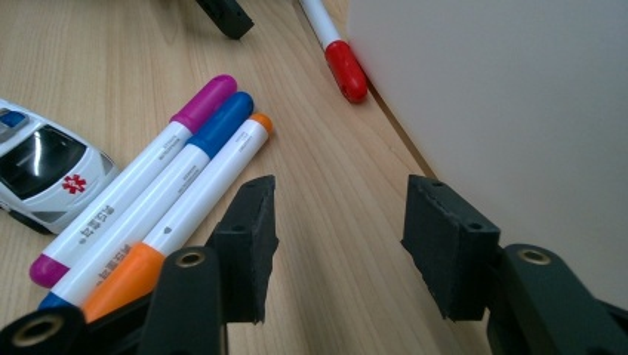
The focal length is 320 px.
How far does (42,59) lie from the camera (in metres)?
0.210

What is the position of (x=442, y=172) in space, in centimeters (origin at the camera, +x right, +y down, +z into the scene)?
(6.4, -0.3, 16.0)

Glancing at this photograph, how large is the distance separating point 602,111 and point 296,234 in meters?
0.117

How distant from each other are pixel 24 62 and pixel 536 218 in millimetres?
296

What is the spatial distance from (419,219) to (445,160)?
74 mm

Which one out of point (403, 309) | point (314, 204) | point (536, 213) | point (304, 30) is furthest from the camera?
point (304, 30)

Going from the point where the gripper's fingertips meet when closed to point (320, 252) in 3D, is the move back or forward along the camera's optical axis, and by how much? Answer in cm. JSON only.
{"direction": "forward", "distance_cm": 3.6}

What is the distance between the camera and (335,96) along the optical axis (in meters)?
0.207

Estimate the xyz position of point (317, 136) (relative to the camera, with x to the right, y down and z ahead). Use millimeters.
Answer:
(2, -24, 187)

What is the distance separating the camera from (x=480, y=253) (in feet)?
0.234

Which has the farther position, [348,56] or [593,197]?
[348,56]

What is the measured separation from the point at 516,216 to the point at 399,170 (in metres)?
0.066

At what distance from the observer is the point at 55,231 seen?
0.456 ft

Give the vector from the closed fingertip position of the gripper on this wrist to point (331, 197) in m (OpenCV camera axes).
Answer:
(0.000, 0.004, 0.053)

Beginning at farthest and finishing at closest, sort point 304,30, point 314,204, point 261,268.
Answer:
point 304,30 > point 314,204 > point 261,268

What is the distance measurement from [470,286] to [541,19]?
76 mm

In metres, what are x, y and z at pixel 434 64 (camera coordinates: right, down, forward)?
(0.053, -0.049, 0.139)

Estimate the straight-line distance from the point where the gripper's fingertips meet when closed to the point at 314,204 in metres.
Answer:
0.051

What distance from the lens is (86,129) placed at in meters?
0.180

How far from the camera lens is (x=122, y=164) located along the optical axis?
0.551 ft

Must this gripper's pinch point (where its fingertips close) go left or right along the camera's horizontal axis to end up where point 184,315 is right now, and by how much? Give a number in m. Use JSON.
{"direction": "left", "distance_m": 0.030}

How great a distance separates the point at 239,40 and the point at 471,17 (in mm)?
170

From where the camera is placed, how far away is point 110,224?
0.137m

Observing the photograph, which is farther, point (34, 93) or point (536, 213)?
point (34, 93)

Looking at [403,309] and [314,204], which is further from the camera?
[314,204]

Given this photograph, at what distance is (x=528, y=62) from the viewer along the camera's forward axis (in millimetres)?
97

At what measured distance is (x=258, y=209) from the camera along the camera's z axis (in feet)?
0.263
